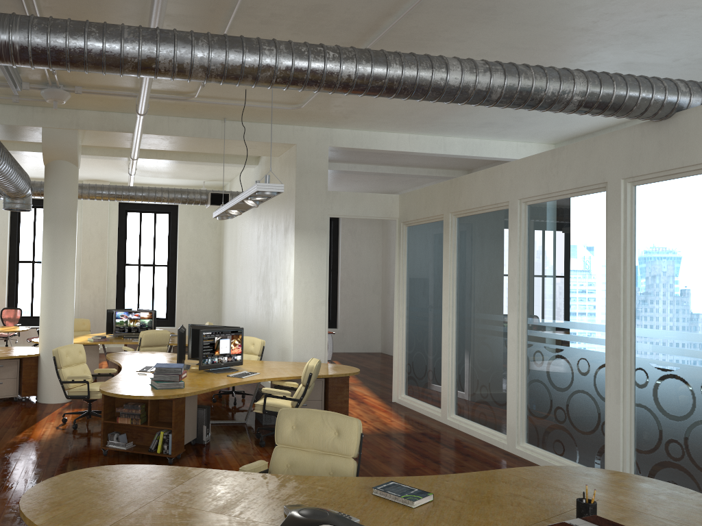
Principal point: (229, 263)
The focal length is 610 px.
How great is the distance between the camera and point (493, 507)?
10.6ft

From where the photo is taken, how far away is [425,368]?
919 cm

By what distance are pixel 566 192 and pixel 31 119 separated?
279 inches

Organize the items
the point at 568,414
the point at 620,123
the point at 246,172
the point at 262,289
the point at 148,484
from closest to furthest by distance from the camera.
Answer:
1. the point at 148,484
2. the point at 568,414
3. the point at 620,123
4. the point at 262,289
5. the point at 246,172

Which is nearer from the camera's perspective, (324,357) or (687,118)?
(687,118)

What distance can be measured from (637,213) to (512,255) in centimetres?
169

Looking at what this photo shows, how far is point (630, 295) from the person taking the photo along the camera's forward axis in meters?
5.55

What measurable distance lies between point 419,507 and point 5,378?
7454 millimetres

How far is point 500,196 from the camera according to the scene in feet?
24.3

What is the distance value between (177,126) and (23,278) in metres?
14.2

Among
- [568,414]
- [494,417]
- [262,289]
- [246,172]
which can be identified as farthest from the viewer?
[246,172]

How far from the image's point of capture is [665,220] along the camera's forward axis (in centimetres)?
525

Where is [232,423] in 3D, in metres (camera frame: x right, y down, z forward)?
(0.03, 2.16, 8.18)

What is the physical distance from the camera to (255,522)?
296 cm

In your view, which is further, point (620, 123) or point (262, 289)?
point (262, 289)

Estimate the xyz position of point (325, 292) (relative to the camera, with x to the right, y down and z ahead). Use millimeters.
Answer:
(1549, 479, 9764)

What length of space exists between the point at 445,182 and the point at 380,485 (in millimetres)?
6127

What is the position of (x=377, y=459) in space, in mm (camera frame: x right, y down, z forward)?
(1621, 2154, 6667)

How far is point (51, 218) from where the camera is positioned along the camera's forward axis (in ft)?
30.5

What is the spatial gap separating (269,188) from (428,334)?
13.6ft

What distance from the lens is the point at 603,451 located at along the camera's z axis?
5832 mm

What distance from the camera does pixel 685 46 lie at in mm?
6245
